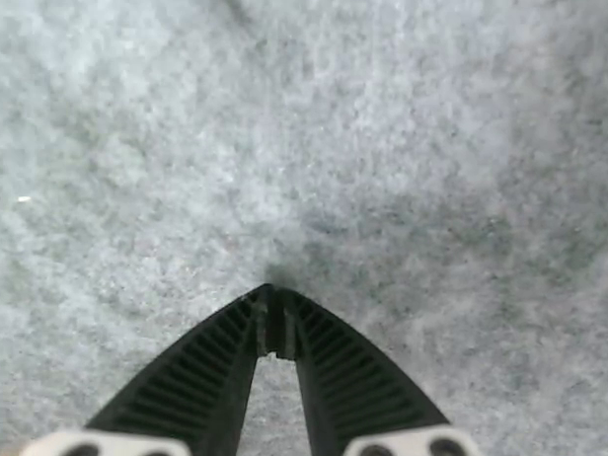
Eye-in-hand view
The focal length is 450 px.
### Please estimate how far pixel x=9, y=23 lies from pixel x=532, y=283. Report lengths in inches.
~5.5in

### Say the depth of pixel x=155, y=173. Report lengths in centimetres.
~11.0cm

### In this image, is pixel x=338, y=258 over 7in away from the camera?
no

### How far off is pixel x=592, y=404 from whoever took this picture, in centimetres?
~13.7cm

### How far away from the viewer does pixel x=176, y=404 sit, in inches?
~3.4in

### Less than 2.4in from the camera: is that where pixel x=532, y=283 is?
no

